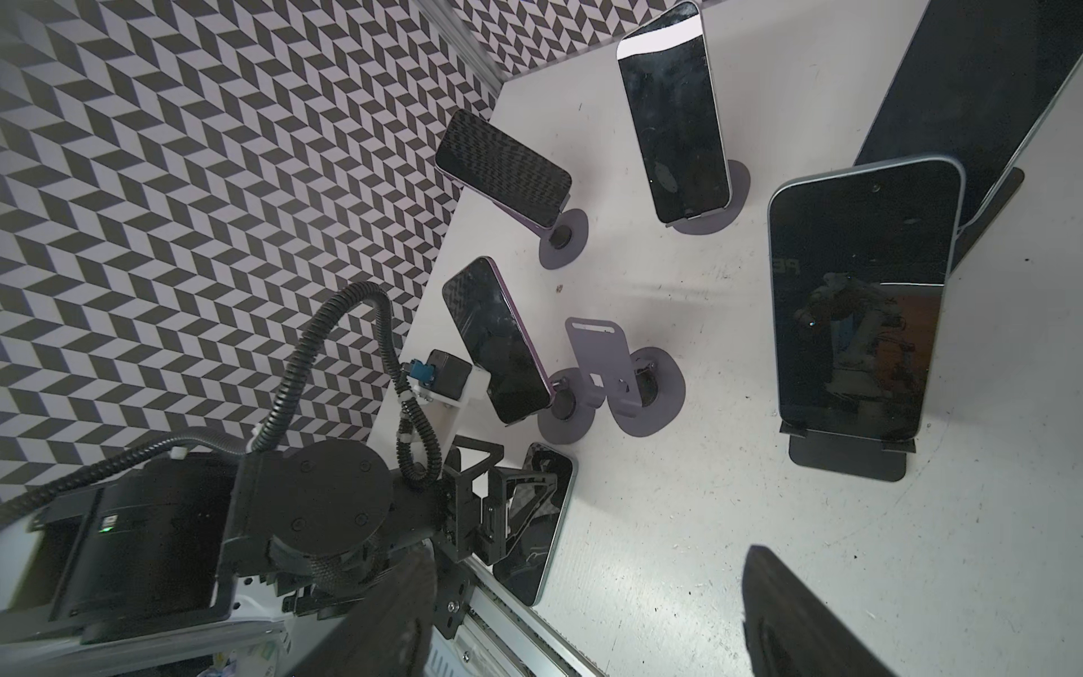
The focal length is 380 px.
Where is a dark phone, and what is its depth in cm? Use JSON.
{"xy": [483, 311], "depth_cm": 36.6}
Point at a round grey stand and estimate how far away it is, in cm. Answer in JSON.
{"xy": [558, 247], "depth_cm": 49.8}
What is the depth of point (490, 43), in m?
0.665
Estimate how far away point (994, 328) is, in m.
0.246
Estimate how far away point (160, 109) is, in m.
0.447
